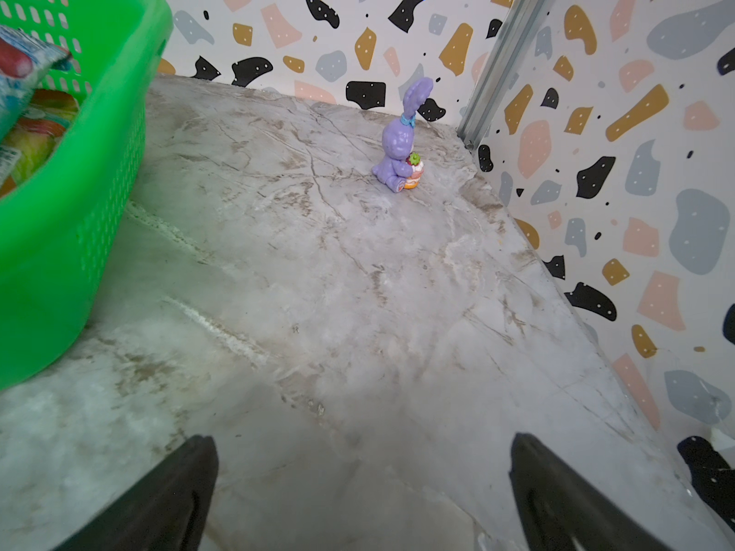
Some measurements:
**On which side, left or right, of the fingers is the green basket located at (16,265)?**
Left, that's it.

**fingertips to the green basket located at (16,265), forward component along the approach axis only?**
Around 0.006 metres forward.

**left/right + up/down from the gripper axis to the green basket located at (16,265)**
Shift 0.087 metres left and 0.055 metres up.

